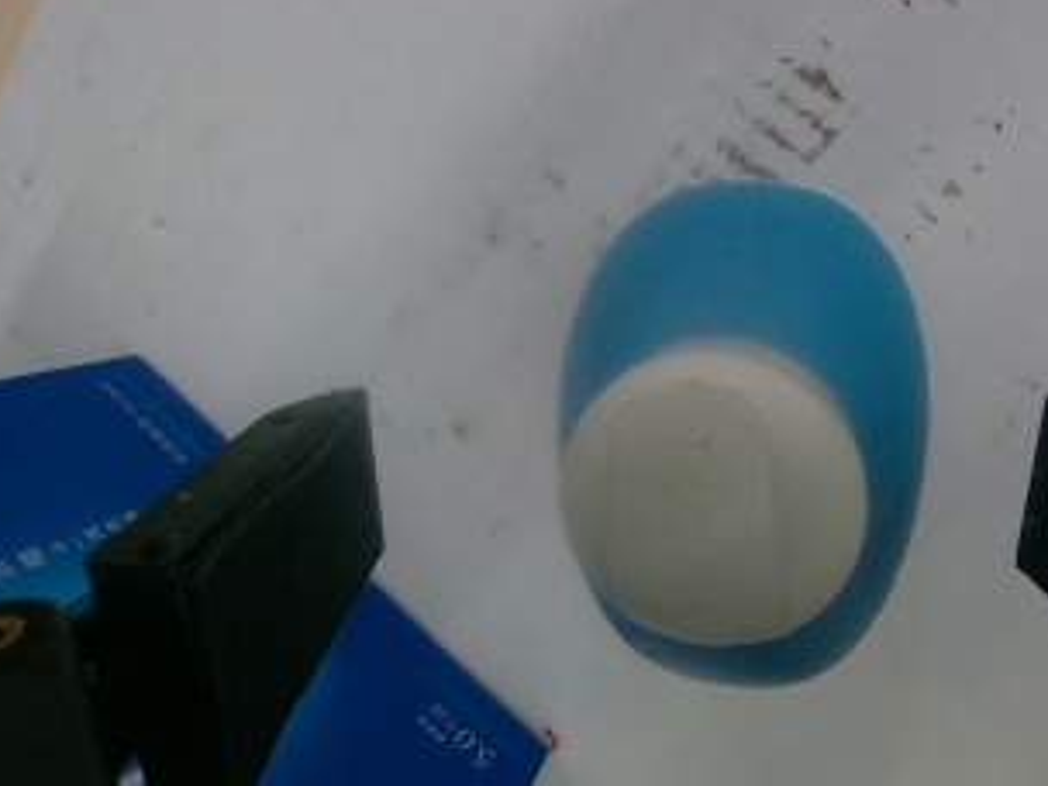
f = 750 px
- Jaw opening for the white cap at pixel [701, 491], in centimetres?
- approximately 3.1 centimetres
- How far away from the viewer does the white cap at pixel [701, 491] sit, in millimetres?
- approximately 69 millimetres
